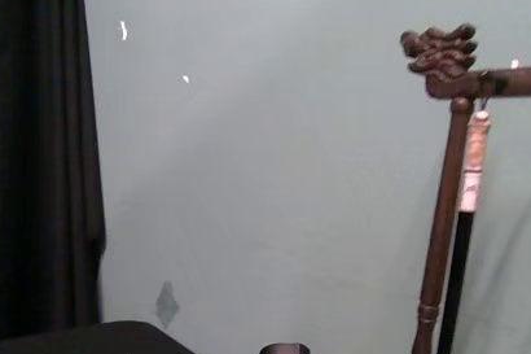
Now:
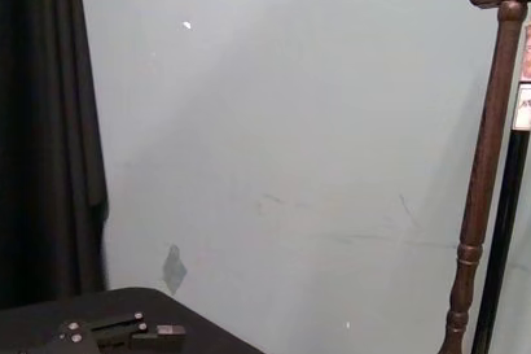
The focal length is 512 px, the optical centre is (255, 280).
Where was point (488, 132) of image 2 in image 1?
[443, 208]
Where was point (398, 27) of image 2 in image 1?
[375, 98]
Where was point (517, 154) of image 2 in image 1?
[463, 232]
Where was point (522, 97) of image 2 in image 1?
[467, 183]
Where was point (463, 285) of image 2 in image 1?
[422, 341]
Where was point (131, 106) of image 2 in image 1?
[131, 149]
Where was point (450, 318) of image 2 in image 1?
out of view
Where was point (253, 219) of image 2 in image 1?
[242, 262]
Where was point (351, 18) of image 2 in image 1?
[334, 86]
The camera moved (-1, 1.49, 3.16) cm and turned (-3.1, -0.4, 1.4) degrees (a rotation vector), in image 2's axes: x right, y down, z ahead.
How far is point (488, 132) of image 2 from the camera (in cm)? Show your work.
Same point in image 1: (443, 208)
Lens distortion: small
Corrected for the turn = (443, 208) rotated by (3.1, 0.4, -1.4) degrees = (447, 175)
Parallax in y = 175 - 132 = 43 px
Pixels from centre = 175 - 280 = -105 px
Depth = (focal length * move down - pixels from centre * move ahead) / parallax = (512 * 1.49 - (-105) * 3.16) / 43 = (762.88 - (-331.8)) / 43 = 1094.68 / 43 = 25.5 cm
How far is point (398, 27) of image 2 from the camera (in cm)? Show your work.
Same point in image 1: (375, 98)
Lens distortion: small
Corrected for the turn = (375, 98) rotated by (3.1, 0.4, -1.4) degrees = (376, 63)
Parallax in y = 63 - 27 = 36 px
Pixels from centre = 63 - 280 = -217 px
Depth = (focal length * move down - pixels from centre * move ahead) / parallax = (512 * 1.49 - (-217) * 3.16) / 36 = (762.88 - (-685.72)) / 36 = 1448.6 / 36 = 40.2 cm
